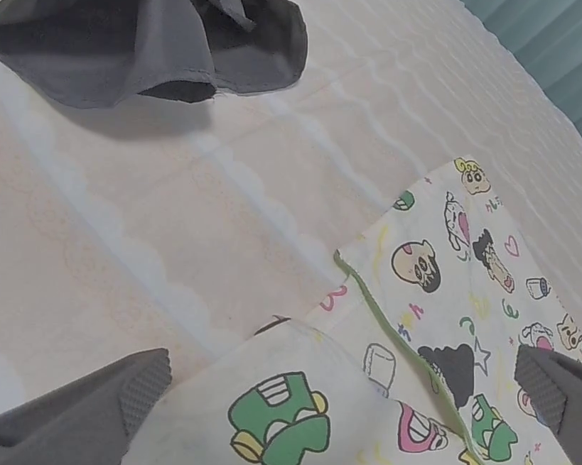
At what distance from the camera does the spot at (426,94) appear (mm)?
Approximately 405 millimeters.
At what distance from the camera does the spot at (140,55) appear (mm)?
Approximately 164 millimeters.
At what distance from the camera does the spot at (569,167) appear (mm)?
Approximately 653 millimeters.
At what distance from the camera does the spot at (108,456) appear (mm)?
Approximately 78 millimeters.
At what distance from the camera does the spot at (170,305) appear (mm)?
Approximately 164 millimeters.
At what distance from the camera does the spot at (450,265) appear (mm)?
Approximately 266 millimeters.
